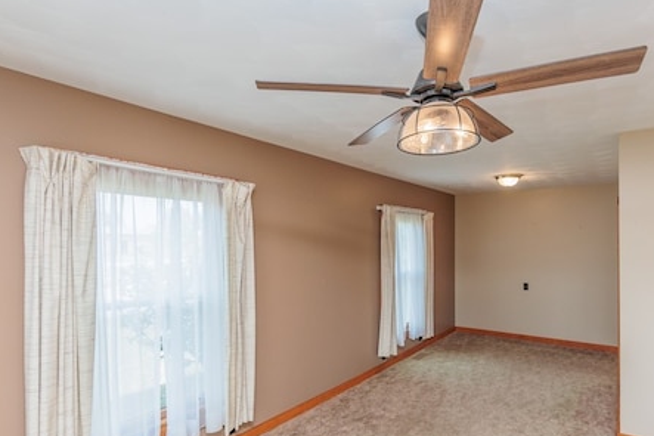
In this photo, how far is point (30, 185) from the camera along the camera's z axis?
2102mm

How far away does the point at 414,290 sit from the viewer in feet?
16.5

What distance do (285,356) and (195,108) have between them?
2106mm

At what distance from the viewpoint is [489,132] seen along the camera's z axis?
68.8 inches

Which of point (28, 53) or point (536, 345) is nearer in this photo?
point (28, 53)

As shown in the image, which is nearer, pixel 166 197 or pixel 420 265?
pixel 166 197

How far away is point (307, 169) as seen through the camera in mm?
3728

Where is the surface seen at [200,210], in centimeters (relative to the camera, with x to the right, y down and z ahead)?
(-86, -4, 281)

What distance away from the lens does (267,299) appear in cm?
327

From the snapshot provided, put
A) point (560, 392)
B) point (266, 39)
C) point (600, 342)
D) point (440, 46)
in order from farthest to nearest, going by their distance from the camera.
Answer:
point (600, 342)
point (560, 392)
point (266, 39)
point (440, 46)

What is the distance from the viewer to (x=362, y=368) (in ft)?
13.9

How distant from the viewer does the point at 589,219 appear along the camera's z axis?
16.9 ft

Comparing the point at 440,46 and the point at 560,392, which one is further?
the point at 560,392

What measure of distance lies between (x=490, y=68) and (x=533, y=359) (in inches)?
170

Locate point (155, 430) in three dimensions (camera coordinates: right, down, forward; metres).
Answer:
(-1.06, 1.34, 2.45)

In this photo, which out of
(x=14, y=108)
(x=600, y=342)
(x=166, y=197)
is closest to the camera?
(x=14, y=108)

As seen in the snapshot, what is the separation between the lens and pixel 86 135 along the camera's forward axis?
2.38m

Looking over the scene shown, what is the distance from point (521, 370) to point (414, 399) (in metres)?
1.64

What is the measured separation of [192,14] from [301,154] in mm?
2115

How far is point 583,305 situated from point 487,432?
3.36 metres

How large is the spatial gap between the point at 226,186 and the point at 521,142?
2.39 m

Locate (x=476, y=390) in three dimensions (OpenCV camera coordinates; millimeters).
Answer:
(1592, 1837, 3745)

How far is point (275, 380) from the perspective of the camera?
10.7 ft
